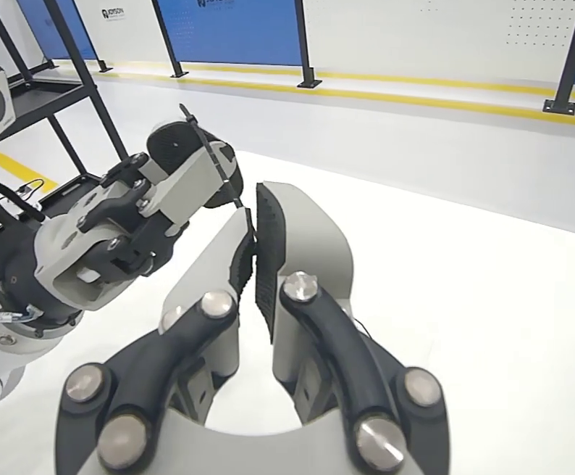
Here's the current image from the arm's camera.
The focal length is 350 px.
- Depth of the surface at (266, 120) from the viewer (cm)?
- approx. 227.3 centimetres
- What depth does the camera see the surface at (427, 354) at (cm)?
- approx. 36.6 centimetres
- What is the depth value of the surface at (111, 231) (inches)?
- approx. 7.5 inches
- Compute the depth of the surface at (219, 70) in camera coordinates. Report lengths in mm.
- approx. 3218 millimetres
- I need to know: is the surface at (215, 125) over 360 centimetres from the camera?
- no
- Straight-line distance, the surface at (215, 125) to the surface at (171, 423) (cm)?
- approx. 247.2 centimetres
